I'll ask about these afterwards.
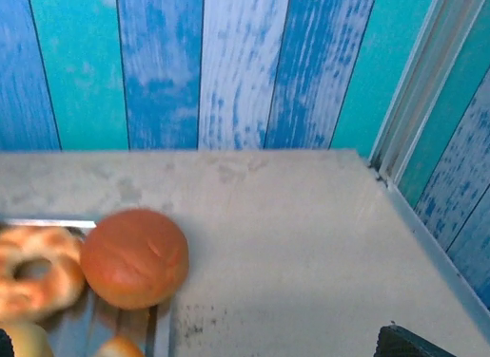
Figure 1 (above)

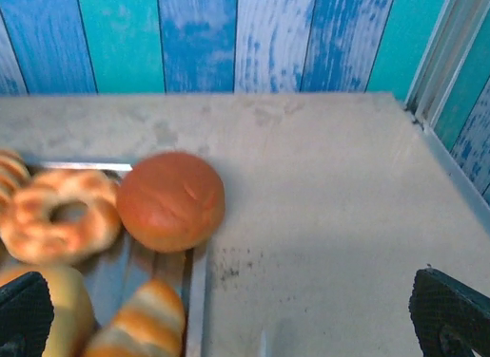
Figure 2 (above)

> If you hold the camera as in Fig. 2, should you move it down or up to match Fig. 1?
up
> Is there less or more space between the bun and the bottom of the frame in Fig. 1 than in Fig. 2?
less
